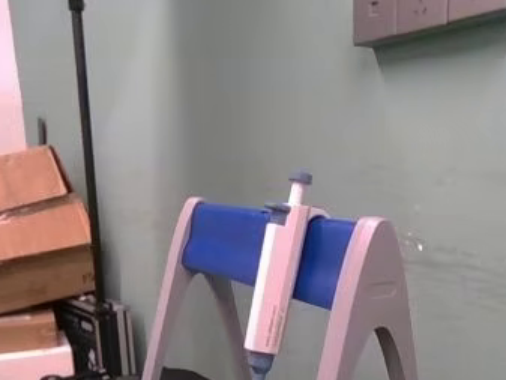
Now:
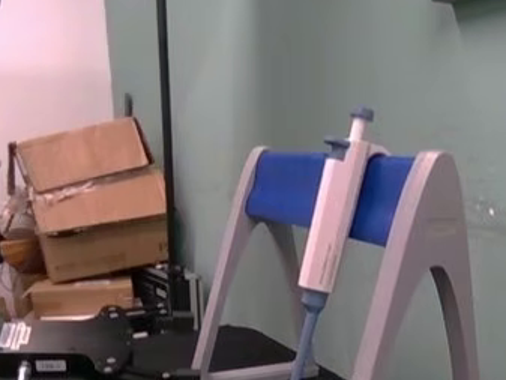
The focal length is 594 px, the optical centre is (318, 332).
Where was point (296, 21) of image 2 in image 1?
[218, 56]
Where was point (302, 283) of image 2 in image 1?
[248, 345]
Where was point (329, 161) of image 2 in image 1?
[270, 225]
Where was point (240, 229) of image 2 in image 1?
[178, 280]
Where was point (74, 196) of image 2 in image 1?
out of view
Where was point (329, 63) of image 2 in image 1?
[253, 99]
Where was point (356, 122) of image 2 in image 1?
[295, 186]
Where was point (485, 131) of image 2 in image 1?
[410, 170]
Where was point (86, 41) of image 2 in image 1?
out of view
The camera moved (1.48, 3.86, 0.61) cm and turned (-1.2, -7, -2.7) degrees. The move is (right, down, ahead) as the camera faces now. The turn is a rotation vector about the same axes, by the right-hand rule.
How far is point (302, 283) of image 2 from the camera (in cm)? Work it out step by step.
Match in image 1: (248, 345)
Lens distortion: small
With the camera's turn undone = (248, 345) rotated by (1.2, 7, 2.7) degrees = (321, 331)
Parallax in y = 331 − 283 = 48 px
Pixels from centre = 331 − 332 = -1 px
Depth = (focal length × move down − pixels from centre × move ahead) / parallax = (594 × 3.86 − (-1) × 0.61) / 48 = (2292.84 − (-0.61)) / 48 = 2293.45 / 48 = 47.8 cm
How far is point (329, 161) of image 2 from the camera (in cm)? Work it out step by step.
Match in image 1: (270, 225)
Lens distortion: small
With the camera's turn undone = (270, 225) rotated by (1.2, 7, 2.7) degrees = (348, 212)
Parallax in y = 212 − 161 = 51 px
Pixels from centre = 212 − 332 = -120 px
Depth = (focal length × move down − pixels from centre × move ahead) / parallax = (594 × 3.86 − (-120) × 0.61) / 51 = (2292.84 − (-73.2)) / 51 = 2366.04 / 51 = 46.4 cm
